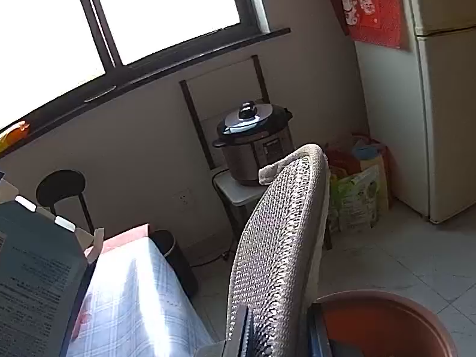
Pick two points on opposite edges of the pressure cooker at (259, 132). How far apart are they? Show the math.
Physical size ~ 30.5 cm
Endpoints: (226, 165), (284, 108)
Size in the image = sqrt((284 - 226)**2 + (165 - 108)**2) = 81 px
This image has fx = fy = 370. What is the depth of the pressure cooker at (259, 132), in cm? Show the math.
Distance from the camera = focal length * physical size / size in the image = 370 * 30.5 / 81 = 139.3 cm
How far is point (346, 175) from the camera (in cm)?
161.4
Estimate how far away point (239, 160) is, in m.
1.345
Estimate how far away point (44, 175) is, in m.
1.326
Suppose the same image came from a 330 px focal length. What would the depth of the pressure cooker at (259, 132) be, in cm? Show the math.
Distance from the camera = focal length * physical size / size in the image = 330 * 30.5 / 81 = 124.3 cm
